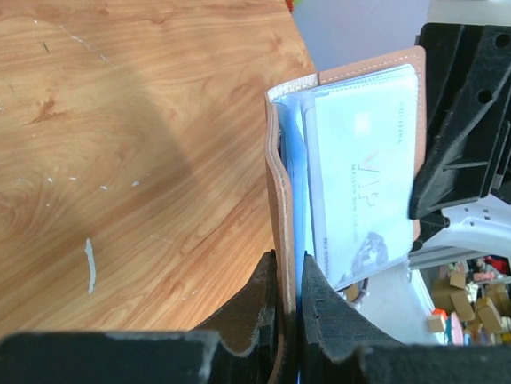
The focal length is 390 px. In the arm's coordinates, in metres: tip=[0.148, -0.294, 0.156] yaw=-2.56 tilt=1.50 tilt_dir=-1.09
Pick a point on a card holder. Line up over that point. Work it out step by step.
Card holder: pixel (410, 57)
Spot straight below the gripper: (83, 324)
Gap right in the picture ≈ 0.004 m
Gap up in the picture ≈ 0.083 m
Picture right, in the arm's axes = (cos(yaw), sin(yaw)) = (cos(-2.56), sin(-2.56)) = (-0.836, -0.549)
Picture up, in the arm's axes = (-sin(yaw), cos(yaw)) = (0.549, -0.836)
Move = gap right × picture right + gap up × picture up = 0.004 × (-0.836, -0.549) + 0.083 × (0.549, -0.836) = (0.042, -0.072) m
Target = tip + move = (0.148, -0.294) + (0.042, -0.072) = (0.190, -0.366) m
Length of the move = √(0.042² + (-0.072)²) = 0.083 m
Lined up to begin with (within 0.02 m)? 0.083 ≥ 0.02, so no
